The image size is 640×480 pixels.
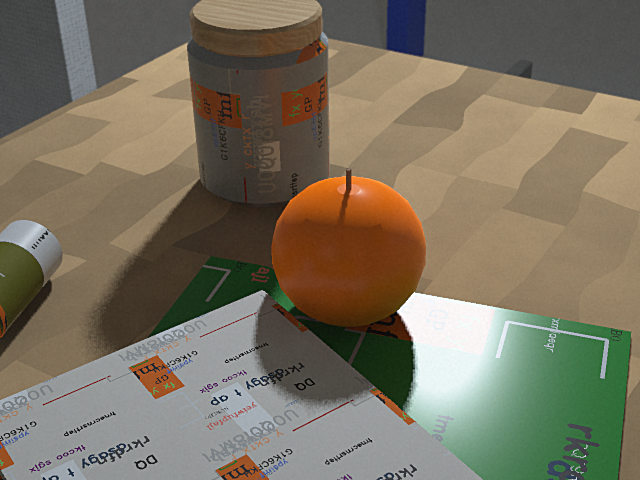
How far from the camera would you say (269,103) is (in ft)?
1.64

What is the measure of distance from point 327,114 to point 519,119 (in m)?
0.16

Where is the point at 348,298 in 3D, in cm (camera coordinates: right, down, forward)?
(1.2, 2.5, 40.8)

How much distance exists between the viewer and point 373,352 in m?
0.43

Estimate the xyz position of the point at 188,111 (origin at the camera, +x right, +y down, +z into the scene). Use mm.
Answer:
(-92, -90, 654)

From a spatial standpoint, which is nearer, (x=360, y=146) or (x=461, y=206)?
(x=461, y=206)

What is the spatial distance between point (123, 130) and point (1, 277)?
0.22 m

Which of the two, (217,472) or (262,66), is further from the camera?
(262,66)

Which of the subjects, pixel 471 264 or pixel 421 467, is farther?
pixel 471 264

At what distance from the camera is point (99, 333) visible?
44.5cm

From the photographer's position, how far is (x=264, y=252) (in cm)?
50.2

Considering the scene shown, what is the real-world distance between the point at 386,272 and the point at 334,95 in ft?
0.96

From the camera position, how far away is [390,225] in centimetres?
40.8

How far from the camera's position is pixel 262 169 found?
0.52 meters

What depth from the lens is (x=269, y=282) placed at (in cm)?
47.4

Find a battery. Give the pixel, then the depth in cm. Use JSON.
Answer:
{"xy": [24, 266], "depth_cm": 44.7}

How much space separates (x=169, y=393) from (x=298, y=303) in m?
0.07

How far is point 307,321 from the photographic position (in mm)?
446
